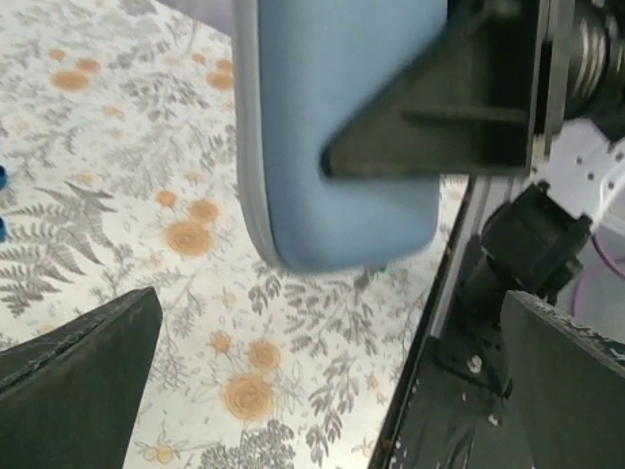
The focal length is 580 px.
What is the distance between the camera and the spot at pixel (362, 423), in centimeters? about 47.8 centimeters
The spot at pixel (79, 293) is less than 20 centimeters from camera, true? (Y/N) N
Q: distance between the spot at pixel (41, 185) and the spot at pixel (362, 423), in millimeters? about 369 millimeters
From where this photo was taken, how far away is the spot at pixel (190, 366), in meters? about 0.472 meters
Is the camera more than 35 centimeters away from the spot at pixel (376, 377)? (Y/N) Y
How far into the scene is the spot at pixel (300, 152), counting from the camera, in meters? about 0.188 meters
